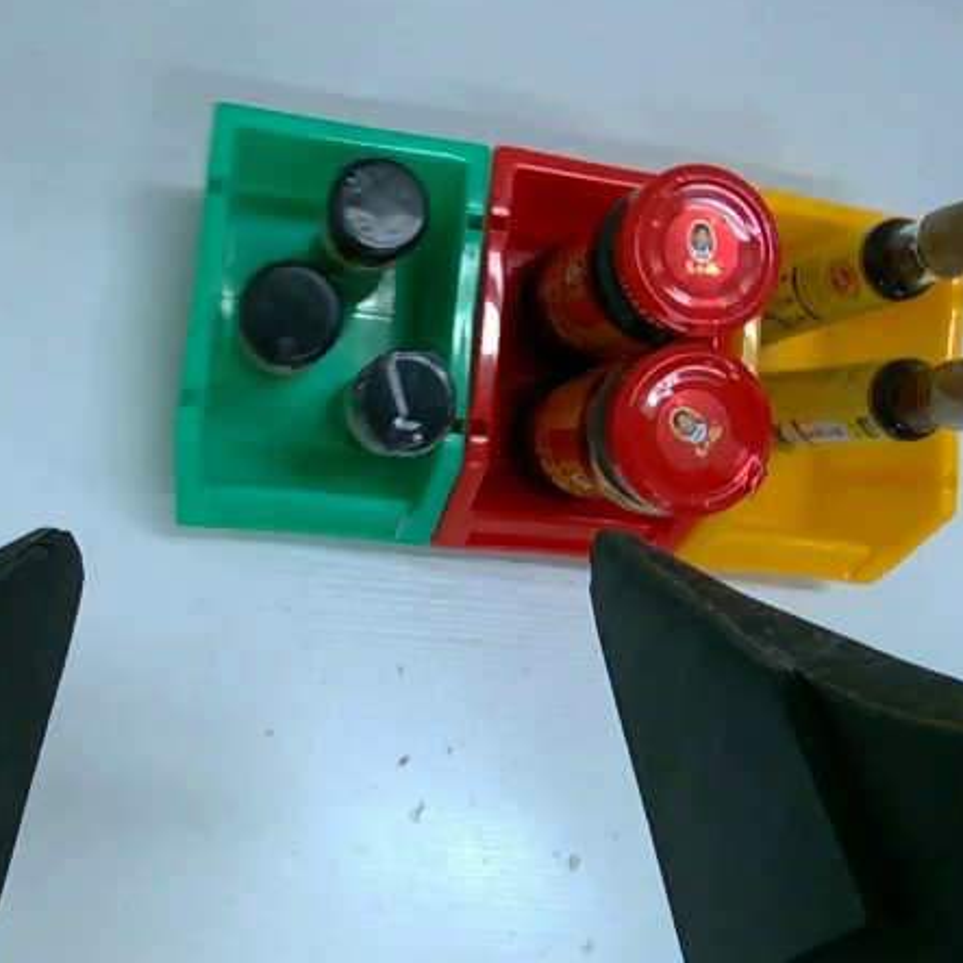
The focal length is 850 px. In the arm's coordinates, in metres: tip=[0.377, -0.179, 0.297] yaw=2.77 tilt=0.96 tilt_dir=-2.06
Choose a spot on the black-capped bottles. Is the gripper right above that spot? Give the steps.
Black-capped bottles: pixel (290, 314)
Spot straight below the gripper: (271, 519)
Offset right in the picture ≈ 0.004 m
Offset up in the picture ≈ 0.079 m
Picture right, in the arm's axes = (cos(yaw), sin(yaw)) = (cos(2.77), sin(2.77)) = (-0.932, 0.363)
Picture up, in the arm's axes = (-sin(yaw), cos(yaw)) = (-0.363, -0.932)
Move = offset right · picture right + offset up · picture up = 0.004 · (-0.932, 0.363) + 0.079 · (-0.363, -0.932) = (-0.032, -0.072) m
New position = tip + move = (0.377, -0.179) + (-0.032, -0.072) = (0.345, -0.251) m
Distance to move = √((-0.032)² + (-0.072)²) = 0.079 m
Lined up (within 0.02 m)? 0.079 ≥ 0.02, so no
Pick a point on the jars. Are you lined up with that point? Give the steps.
Jars: pixel (683, 427)
Spot straight below the gripper: (271, 519)
Offset right in the picture ≈ 0.146 m
Offset up in the picture ≈ 0.035 m
Picture right, in the arm's axes = (cos(yaw), sin(yaw)) = (cos(2.77), sin(2.77)) = (-0.932, 0.363)
Picture up, in the arm's axes = (-sin(yaw), cos(yaw)) = (-0.363, -0.932)
Move = offset right · picture right + offset up · picture up = 0.146 · (-0.932, 0.363) + 0.035 · (-0.363, -0.932) = (-0.149, 0.020) m
New position = tip + move = (0.377, -0.179) + (-0.149, 0.020) = (0.228, -0.159) m
Distance to move = √((-0.149)² + 0.020²) = 0.150 m
Lined up (within 0.02 m)? 0.150 ≥ 0.02, so no
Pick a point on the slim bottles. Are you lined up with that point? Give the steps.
Slim bottles: pixel (883, 405)
Spot straight below the gripper: (271, 519)
Offset right in the picture ≈ 0.254 m
Offset up in the picture ≈ 0.047 m
Picture right, in the arm's axes = (cos(yaw), sin(yaw)) = (cos(2.77), sin(2.77)) = (-0.932, 0.363)
Picture up, in the arm's axes = (-sin(yaw), cos(yaw)) = (-0.363, -0.932)
Move = offset right · picture right + offset up · picture up = 0.254 · (-0.932, 0.363) + 0.047 · (-0.363, -0.932) = (-0.254, 0.048) m
New position = tip + move = (0.377, -0.179) + (-0.254, 0.048) = (0.123, -0.131) m
Distance to move = √((-0.254)² + 0.048²) = 0.258 m
Lined up (within 0.02 m)? 0.258 ≥ 0.02, so no
